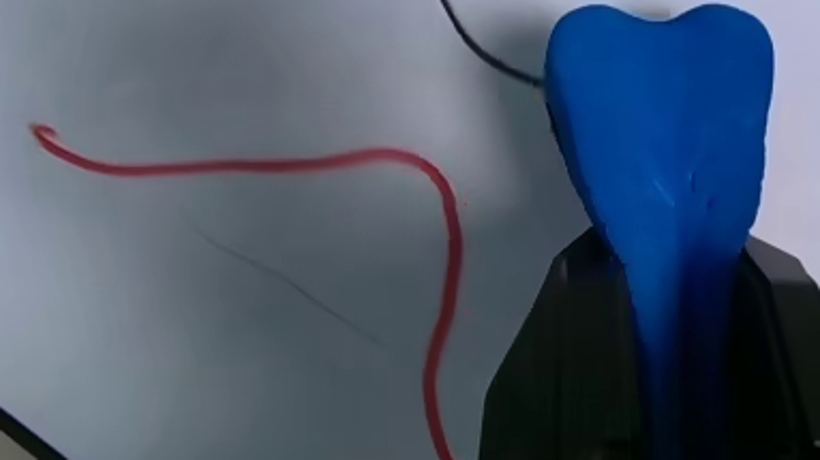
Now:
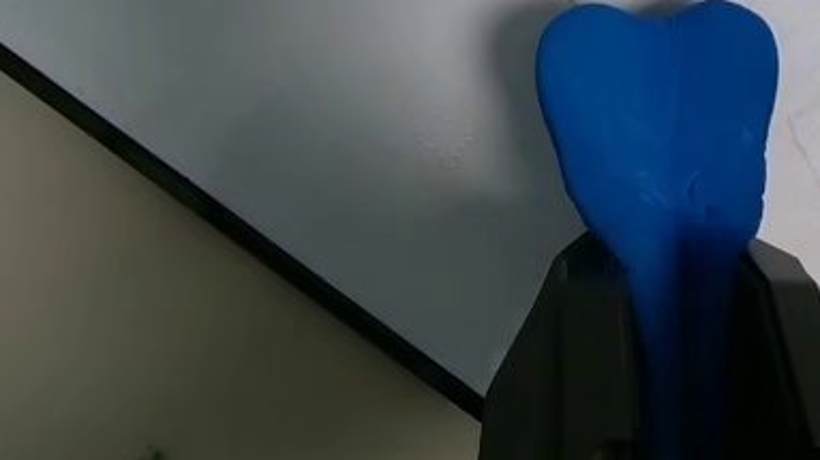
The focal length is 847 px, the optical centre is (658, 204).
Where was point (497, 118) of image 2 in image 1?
[337, 388]
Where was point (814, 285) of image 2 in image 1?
on the gripper
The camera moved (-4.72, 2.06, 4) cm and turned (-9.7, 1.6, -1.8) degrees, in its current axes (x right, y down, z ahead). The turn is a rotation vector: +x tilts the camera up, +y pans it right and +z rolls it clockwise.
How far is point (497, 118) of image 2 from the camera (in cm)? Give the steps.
In image 1: (337, 388)
Lens distortion: small
Corrected for the turn = (337, 388) rotated by (9.7, -1.6, 1.8) degrees = (313, 233)
Parallax in x = 313 - 497 = -184 px
Pixels from centre = 313 - 658 = -345 px
Depth = (focal length * move right - pixels from centre * move ahead) / parallax = (847 * (-4.72) - (-345) * 4) / (-184) = (-3997.84 - (-1380)) / (-184) = -2617.84 / (-184) = 14.2 cm
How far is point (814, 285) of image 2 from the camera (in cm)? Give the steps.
In image 1: it moves with the camera, so can't triangulate
Depth by eye ~ 10.5 cm
